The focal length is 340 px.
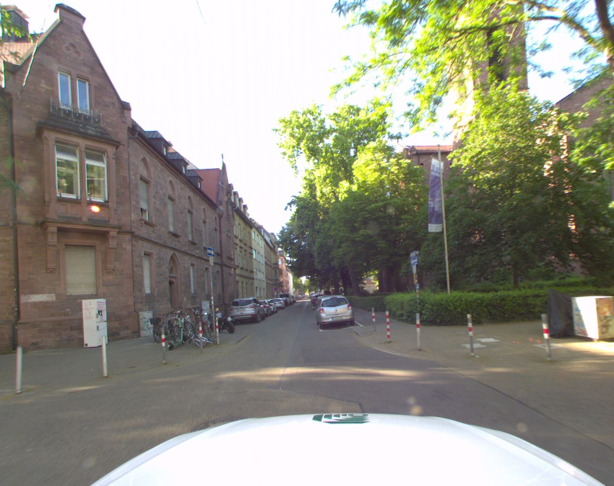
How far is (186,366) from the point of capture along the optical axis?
8437mm

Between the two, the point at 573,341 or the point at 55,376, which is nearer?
the point at 573,341

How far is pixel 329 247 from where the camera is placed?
97.7ft

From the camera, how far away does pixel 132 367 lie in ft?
29.4

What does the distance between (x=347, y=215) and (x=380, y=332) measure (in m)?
12.8

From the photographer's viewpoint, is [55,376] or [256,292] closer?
[55,376]

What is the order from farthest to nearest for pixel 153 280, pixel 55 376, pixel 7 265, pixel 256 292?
pixel 256 292 > pixel 153 280 > pixel 7 265 > pixel 55 376

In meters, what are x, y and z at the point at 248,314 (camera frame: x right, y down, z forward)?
(-3.63, 4.48, 21.56)

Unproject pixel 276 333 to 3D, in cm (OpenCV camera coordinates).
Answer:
(-127, 388, 1459)

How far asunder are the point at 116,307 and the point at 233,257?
828 inches

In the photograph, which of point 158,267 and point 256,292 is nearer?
point 158,267

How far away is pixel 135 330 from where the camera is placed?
49.4 ft

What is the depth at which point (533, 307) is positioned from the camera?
11909 millimetres

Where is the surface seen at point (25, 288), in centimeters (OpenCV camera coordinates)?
(-1010, 168, 1316)

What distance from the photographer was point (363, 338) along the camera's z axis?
11306 mm

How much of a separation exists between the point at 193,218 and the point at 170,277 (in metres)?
5.70

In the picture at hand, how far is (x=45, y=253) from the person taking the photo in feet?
45.1

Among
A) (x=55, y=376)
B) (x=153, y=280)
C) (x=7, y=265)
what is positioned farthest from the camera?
(x=153, y=280)

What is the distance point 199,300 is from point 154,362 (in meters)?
15.6

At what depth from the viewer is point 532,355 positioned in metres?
6.82

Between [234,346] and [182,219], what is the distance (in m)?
13.5

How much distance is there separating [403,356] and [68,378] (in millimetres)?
8032

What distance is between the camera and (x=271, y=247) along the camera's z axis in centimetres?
7346
